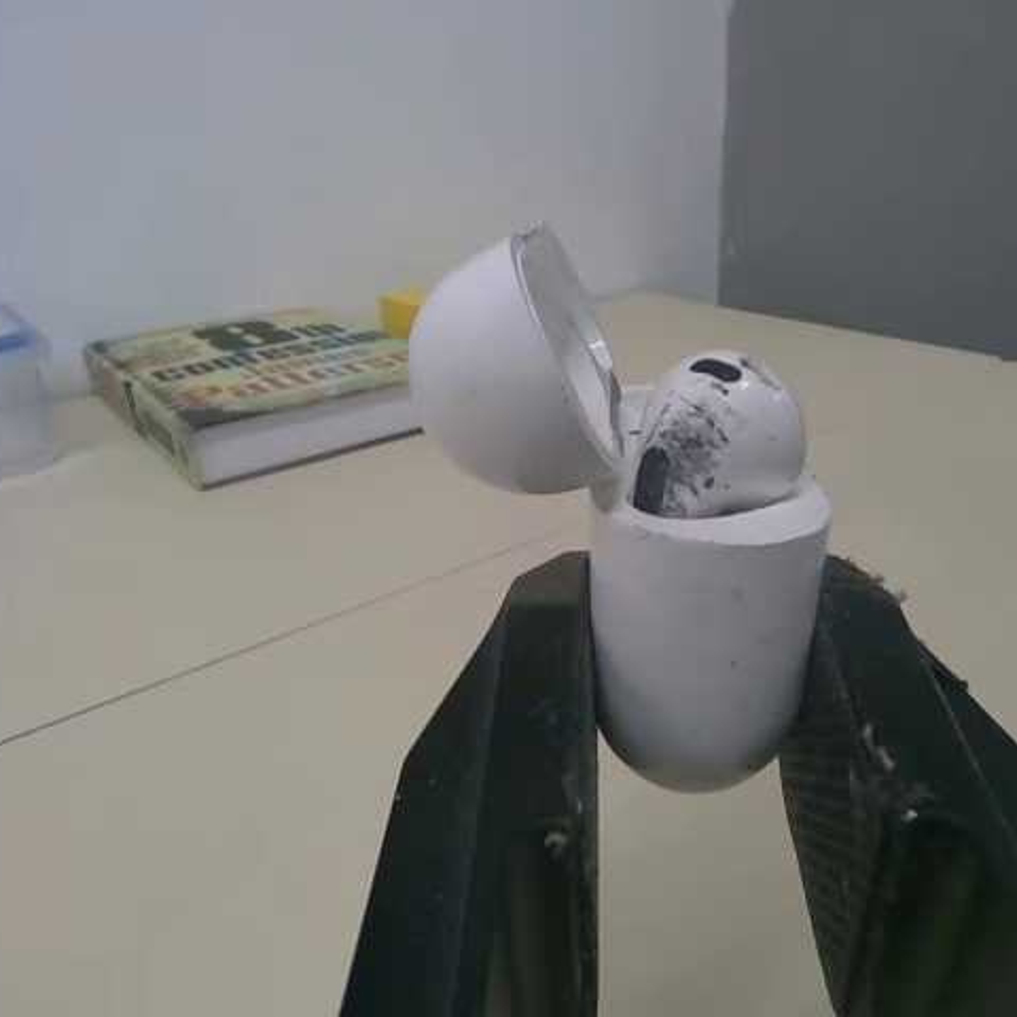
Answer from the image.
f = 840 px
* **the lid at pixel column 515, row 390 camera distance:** 6.3 centimetres.
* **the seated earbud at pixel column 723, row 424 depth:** 6.6 centimetres.
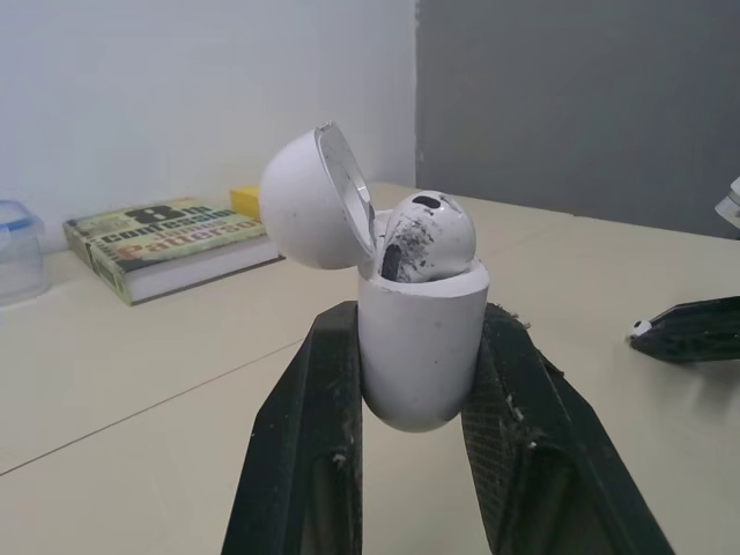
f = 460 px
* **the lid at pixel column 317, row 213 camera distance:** 6.3 centimetres.
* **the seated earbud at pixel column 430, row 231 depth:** 6.7 centimetres.
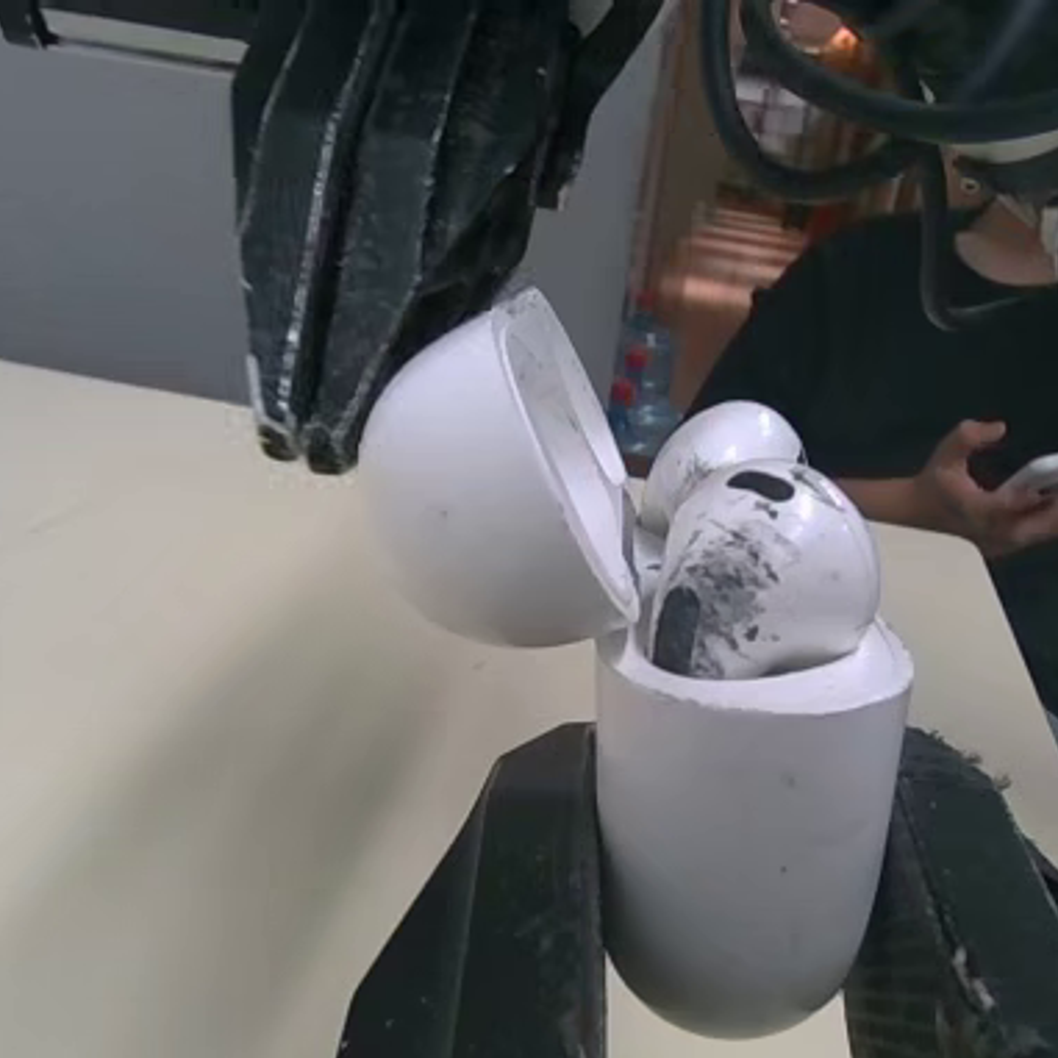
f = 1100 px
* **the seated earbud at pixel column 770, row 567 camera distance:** 6.5 centimetres.
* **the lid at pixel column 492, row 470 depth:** 6.3 centimetres.
